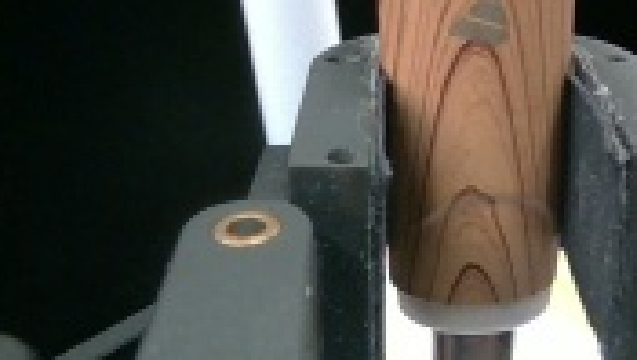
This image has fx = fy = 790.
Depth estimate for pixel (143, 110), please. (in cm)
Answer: 124.7 cm
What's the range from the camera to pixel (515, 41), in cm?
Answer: 8.8 cm
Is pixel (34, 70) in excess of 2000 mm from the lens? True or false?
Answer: false
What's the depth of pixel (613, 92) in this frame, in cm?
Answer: 8.6 cm
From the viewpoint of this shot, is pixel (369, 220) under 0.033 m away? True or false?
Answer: false
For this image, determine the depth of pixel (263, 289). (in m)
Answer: 0.067 m
